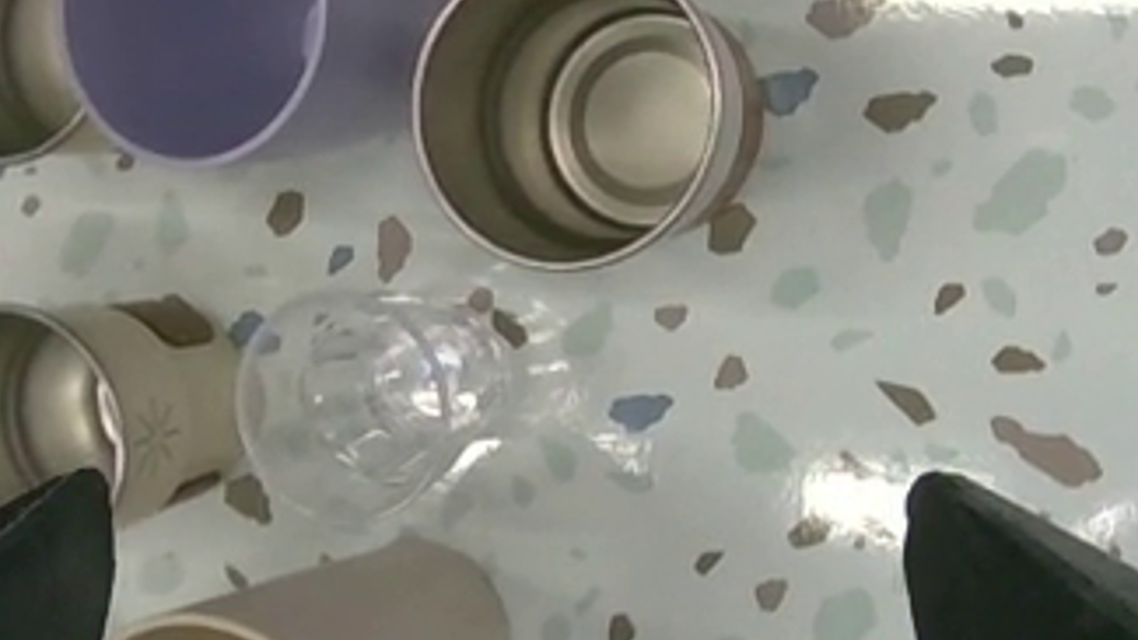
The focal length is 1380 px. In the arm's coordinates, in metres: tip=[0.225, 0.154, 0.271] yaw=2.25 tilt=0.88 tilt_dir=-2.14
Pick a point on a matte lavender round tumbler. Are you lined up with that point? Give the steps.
Matte lavender round tumbler: pixel (246, 22)
Where the gripper would land if lowered straight down: (846, 352)
Gap right in the image ≈ -0.165 m
Gap up in the image ≈ 0.096 m
Image right, in the arm's axes = (cos(yaw), sin(yaw)) = (cos(2.25), sin(2.25)) = (-0.628, 0.778)
Image up, in the arm's axes = (-sin(yaw), cos(yaw)) = (-0.778, -0.628)
Move = gap right * image right + gap up * image up = -0.165 * (-0.628, 0.778) + 0.096 * (-0.778, -0.628) = (0.029, -0.189) m
New position = tip + move = (0.225, 0.154) + (0.029, -0.189) = (0.254, -0.035) m
Length of the move = sqrt(0.029^2 + (-0.189)^2) = 0.191 m
Lined up (within 0.02 m)? 0.191 >= 0.02, so no
